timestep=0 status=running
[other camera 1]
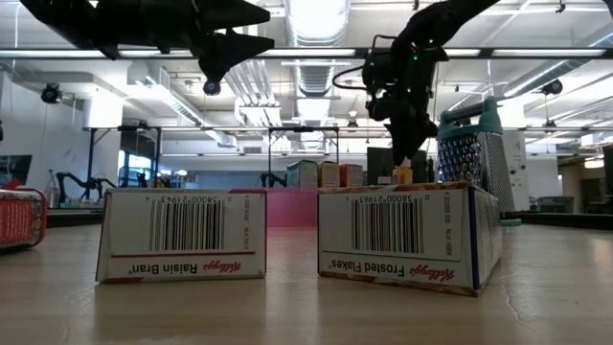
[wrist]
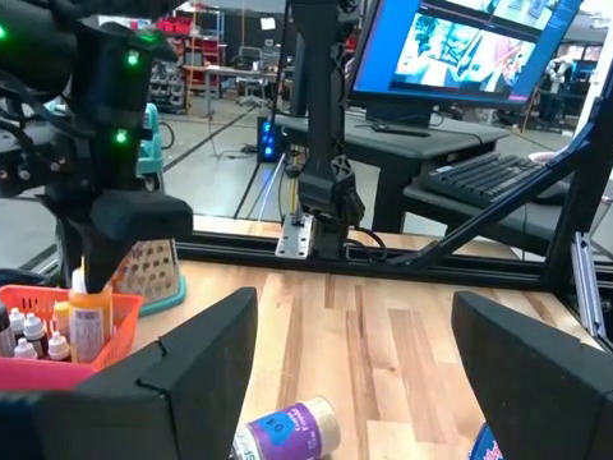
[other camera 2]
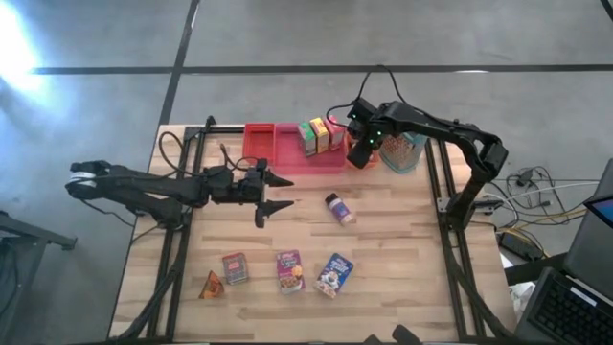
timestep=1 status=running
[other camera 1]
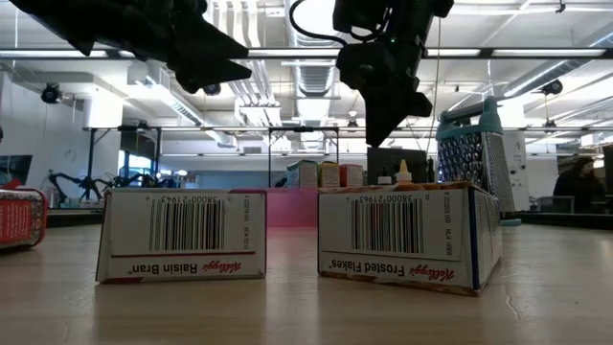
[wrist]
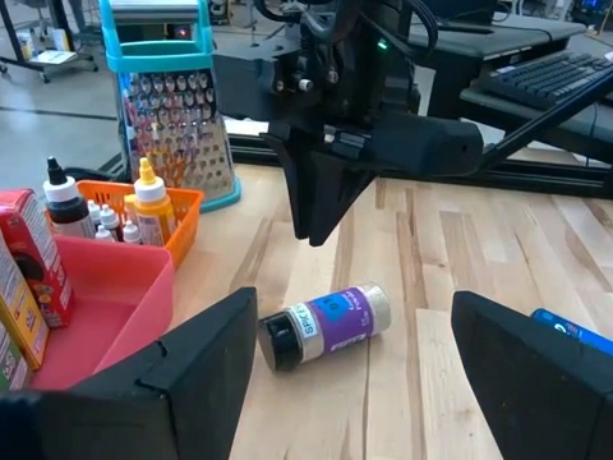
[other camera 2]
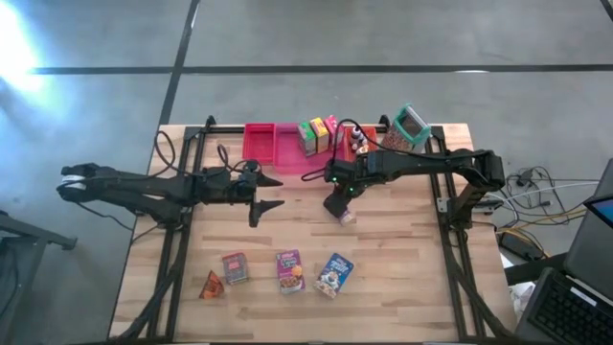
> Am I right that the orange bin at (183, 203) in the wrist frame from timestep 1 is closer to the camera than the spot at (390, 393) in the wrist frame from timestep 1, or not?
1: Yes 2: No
2
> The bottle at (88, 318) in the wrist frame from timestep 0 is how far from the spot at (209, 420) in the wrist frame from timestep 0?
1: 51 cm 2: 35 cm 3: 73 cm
2
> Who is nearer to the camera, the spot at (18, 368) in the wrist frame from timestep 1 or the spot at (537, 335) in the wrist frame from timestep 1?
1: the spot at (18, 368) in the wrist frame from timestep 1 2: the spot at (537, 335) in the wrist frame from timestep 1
2
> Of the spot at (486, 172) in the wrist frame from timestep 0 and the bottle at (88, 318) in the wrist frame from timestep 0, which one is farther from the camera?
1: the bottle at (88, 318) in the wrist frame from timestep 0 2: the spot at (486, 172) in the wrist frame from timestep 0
2
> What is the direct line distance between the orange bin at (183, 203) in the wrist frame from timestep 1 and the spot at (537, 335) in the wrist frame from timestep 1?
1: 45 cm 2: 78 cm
1
